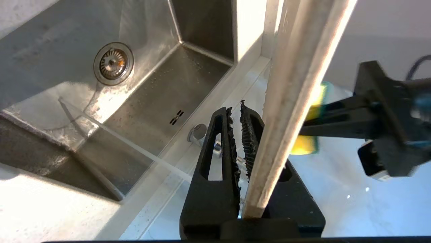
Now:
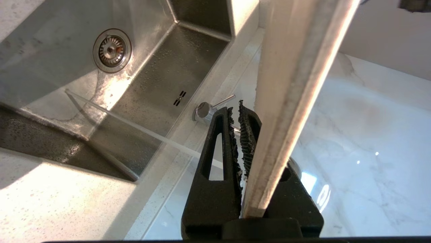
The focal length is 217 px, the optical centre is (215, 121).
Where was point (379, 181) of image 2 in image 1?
[375, 221]
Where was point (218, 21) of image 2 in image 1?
[222, 45]
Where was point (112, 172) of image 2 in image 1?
[97, 189]
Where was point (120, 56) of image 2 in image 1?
[120, 69]
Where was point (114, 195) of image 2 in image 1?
[95, 215]
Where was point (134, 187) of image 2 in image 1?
[117, 207]
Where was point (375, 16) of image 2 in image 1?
[374, 55]
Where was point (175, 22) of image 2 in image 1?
[180, 42]
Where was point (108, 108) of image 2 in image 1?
[101, 121]
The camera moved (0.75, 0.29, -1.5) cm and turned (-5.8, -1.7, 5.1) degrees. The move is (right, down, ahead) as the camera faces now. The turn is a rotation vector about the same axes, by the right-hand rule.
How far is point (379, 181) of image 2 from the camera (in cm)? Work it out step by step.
In image 1: (375, 221)
Lens distortion: small
With the camera's turn undone = (375, 221) rotated by (5.8, 1.7, -5.1) degrees = (386, 183)
Shift in x = 386 - 379 = 7 px, too small to triangulate
Estimated depth ≈ 55.1 cm
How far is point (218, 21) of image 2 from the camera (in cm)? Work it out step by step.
In image 1: (222, 45)
Lens distortion: small
With the camera's turn undone = (222, 45) rotated by (5.8, 1.7, -5.1) degrees = (221, 19)
Shift in x = 221 - 218 = 3 px, too small to triangulate
Estimated depth ≈ 63.6 cm
